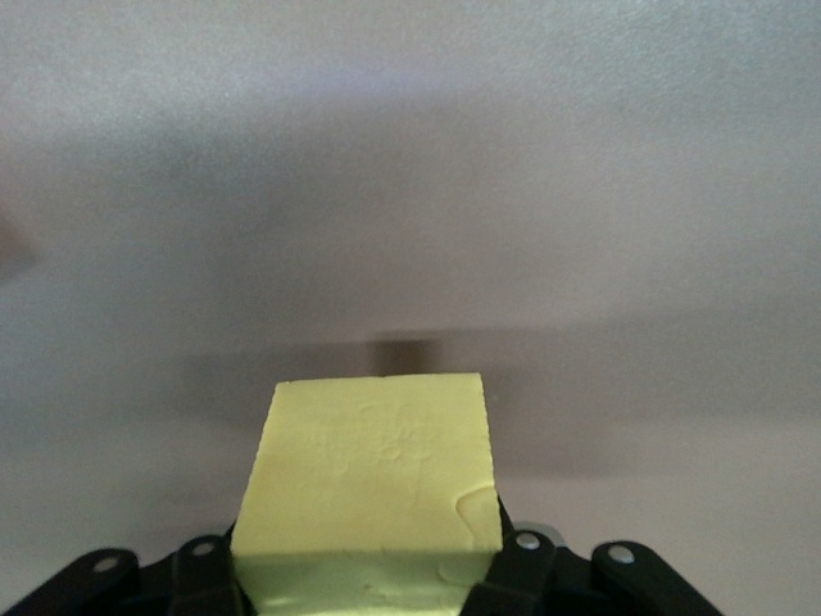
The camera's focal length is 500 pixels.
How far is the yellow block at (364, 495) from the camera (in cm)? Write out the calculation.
Real size ≈ 6.0 cm
Opposite edges: (245, 495), (495, 495)
Apparent size = 495 − 245 = 250 px
Distance from the camera = focal length × real size / apparent size = 500 × 6.0 / 250 = 12.0 cm
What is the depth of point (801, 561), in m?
0.21
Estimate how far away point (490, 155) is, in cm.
15.9
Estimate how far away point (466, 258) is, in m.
0.17
